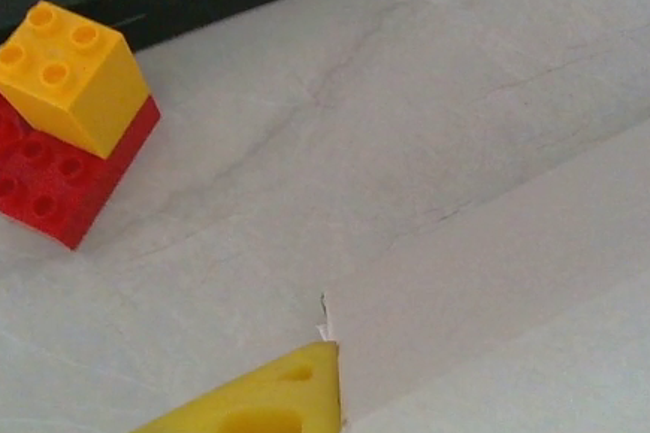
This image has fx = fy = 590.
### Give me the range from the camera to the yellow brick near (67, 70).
17.9 centimetres.

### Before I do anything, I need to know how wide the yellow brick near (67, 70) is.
4.8 centimetres.

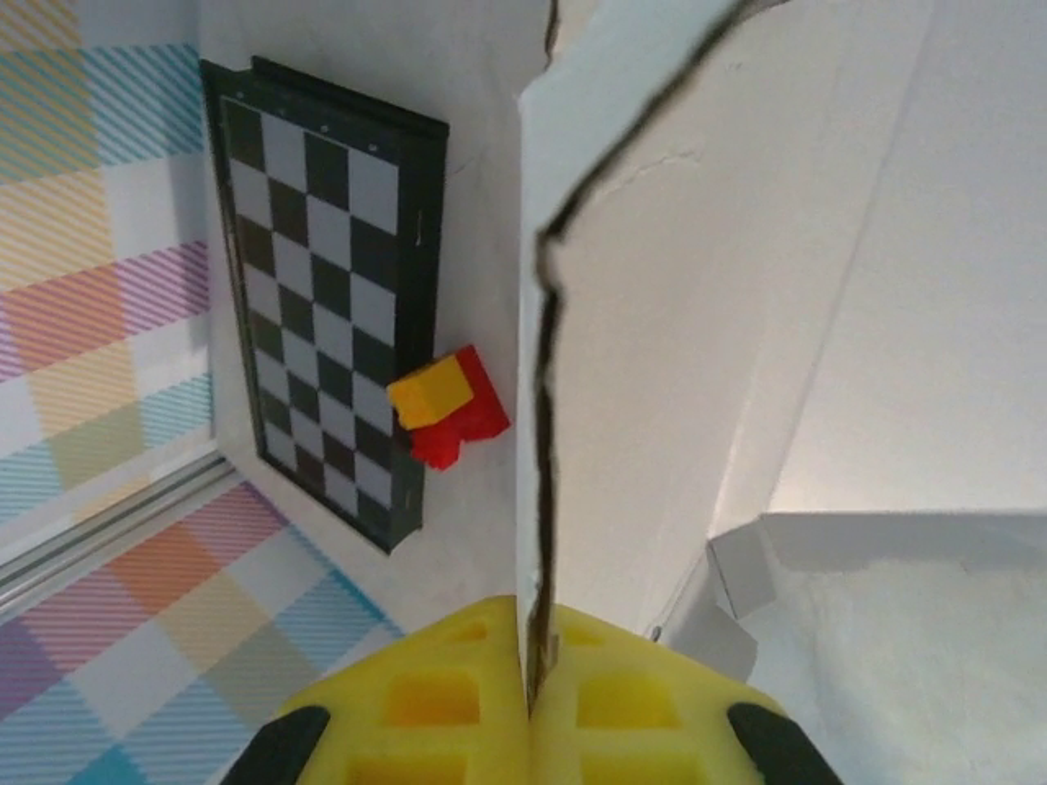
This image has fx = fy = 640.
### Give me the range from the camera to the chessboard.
38.8 centimetres.

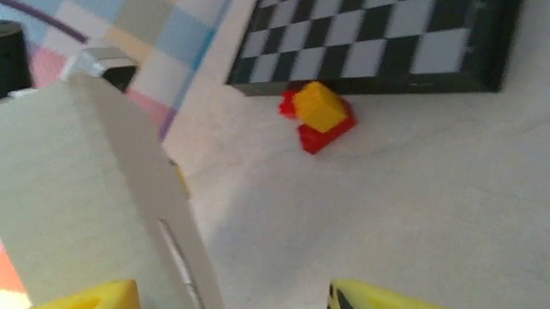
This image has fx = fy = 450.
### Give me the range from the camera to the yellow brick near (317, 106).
44.8 centimetres.

